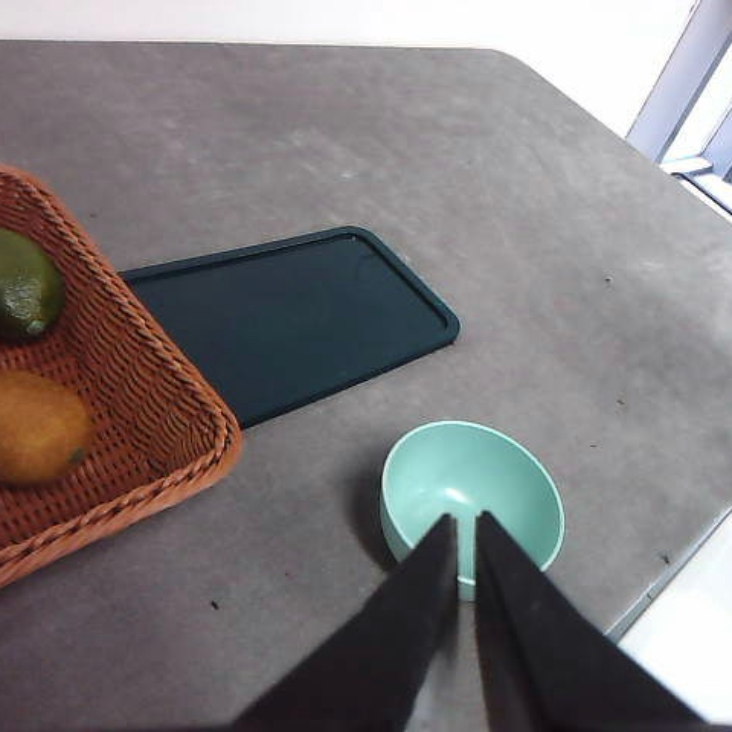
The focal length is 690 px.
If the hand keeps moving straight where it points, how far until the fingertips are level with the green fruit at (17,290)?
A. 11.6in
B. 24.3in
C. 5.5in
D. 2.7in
A
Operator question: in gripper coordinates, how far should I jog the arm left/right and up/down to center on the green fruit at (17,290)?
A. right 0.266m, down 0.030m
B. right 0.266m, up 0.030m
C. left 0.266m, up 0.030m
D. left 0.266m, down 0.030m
D
